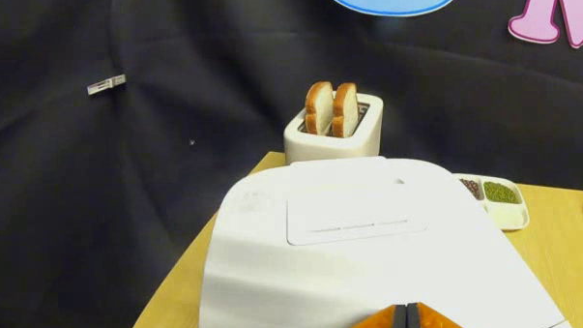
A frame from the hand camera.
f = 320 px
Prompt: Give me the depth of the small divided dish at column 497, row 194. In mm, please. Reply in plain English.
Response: Maybe 490 mm.

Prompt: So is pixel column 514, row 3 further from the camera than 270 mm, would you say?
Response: yes

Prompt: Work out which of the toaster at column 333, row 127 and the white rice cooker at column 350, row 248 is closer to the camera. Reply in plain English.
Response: The white rice cooker sits closer.

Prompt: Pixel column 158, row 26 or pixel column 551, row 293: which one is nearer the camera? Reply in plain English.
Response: That would be pixel column 551, row 293.

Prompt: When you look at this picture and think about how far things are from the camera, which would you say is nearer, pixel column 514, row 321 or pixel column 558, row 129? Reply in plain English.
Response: Pixel column 514, row 321 is in front.

